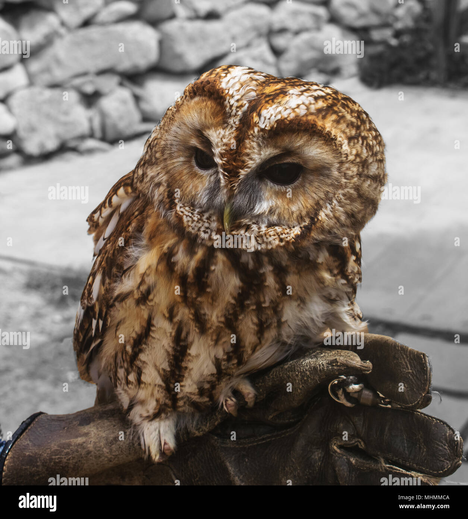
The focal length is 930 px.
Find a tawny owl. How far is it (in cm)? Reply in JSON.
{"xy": [210, 277], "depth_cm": 62.2}
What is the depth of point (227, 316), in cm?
62.9
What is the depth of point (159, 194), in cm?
61.8
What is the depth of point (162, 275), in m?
0.635
